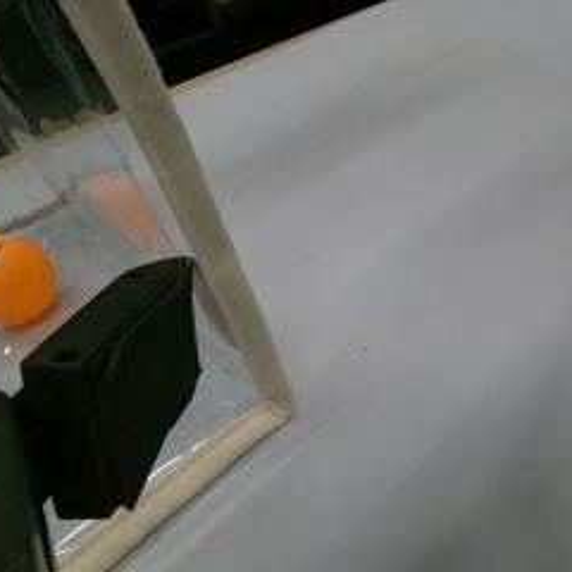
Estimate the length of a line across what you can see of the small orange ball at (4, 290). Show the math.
Real size ≈ 3.9 cm
Edge pixels: (4, 237), (4, 325)
Size in pixels = 325 - 237 = 88 px
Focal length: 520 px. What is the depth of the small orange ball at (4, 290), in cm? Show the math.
Depth = focal length × real size / size in pixels = 520 × 3.9 / 88 = 23.0 cm
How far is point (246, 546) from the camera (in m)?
0.146
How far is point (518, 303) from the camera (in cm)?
20.4
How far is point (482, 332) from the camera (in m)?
0.195
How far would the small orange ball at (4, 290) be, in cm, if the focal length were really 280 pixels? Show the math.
Depth = focal length × real size / size in pixels = 280 × 3.9 / 88 = 12.4 cm
